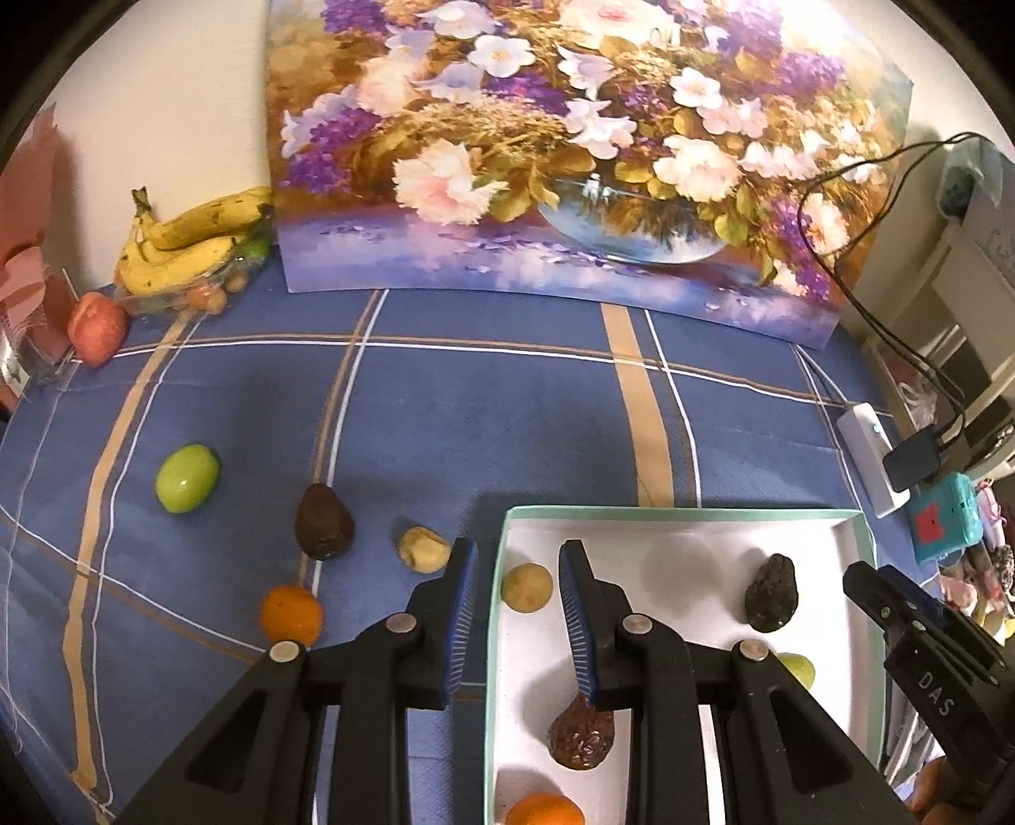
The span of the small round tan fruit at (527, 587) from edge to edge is 3 cm.
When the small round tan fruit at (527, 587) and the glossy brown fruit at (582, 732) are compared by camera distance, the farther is the small round tan fruit.
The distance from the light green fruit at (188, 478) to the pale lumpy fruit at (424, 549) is 16 cm.
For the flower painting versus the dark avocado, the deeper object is the flower painting.
